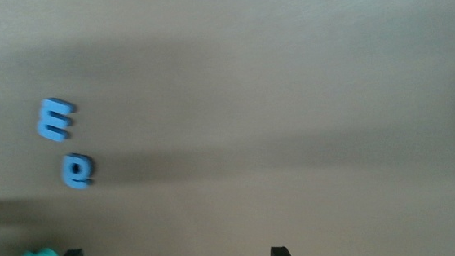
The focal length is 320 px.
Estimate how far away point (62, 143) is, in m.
0.296
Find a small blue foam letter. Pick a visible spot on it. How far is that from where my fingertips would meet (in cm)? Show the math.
Where the fingertips would meet: pixel (178, 252), depth ≈ 16.4 cm
Small blue foam letter: pixel (53, 121), depth ≈ 28.0 cm
Ahead = object depth - fingertip depth = 28.0 - 16.4 = 11.6 cm
Right of the fingertips ≈ -11.9 cm
Down from the fingertips ≈ -7.4 cm
Total distance = √(ahead² + right² + down²) = √(11.6² + (-11.9)² + (-7.4)²) = 18.2 cm
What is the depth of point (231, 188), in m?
0.306
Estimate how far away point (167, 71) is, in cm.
27.1
